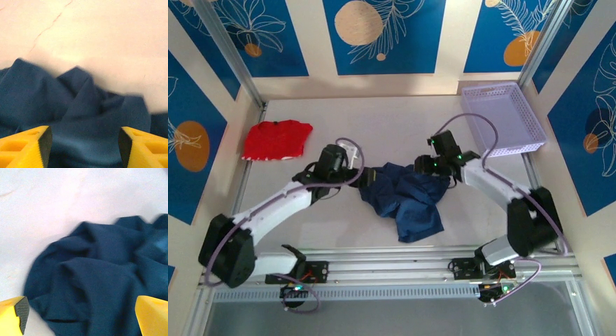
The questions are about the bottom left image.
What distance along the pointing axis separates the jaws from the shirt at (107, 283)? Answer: 6.4 centimeters
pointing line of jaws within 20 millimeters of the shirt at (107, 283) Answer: no
